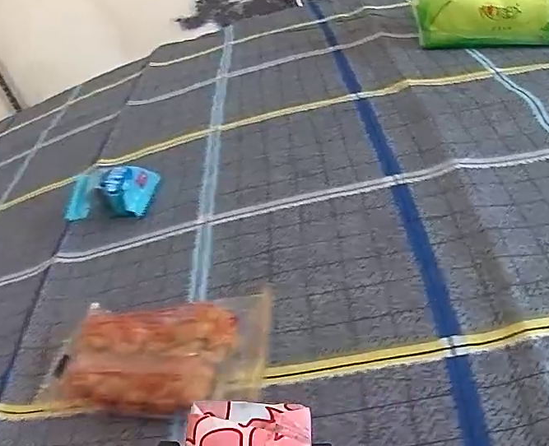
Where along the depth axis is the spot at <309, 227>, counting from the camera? 0.249 metres
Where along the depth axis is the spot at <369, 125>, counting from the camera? 0.312 metres
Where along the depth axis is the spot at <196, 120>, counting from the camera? 0.393 metres
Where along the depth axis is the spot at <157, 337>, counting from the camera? 0.187 metres
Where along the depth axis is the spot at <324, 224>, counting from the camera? 0.249 metres
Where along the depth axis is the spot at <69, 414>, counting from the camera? 0.198 metres
